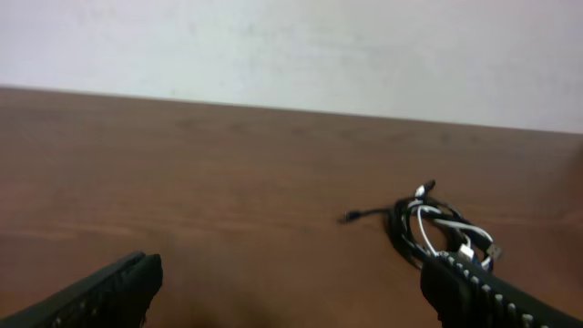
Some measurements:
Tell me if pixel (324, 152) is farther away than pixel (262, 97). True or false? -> false
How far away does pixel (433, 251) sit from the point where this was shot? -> approximately 33.5 cm
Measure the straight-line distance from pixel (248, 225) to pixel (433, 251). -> approximately 21.2 cm
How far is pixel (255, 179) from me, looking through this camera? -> approximately 40.6 cm
